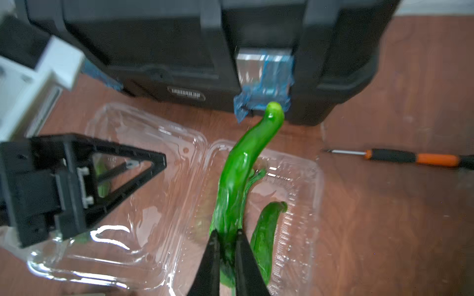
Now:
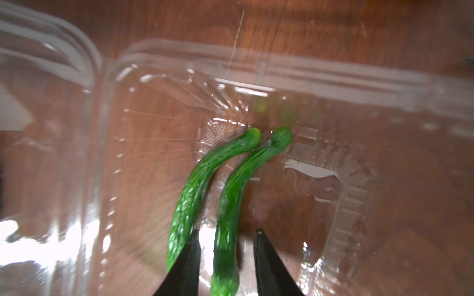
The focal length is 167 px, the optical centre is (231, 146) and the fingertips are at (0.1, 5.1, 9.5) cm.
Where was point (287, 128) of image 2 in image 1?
[264, 169]
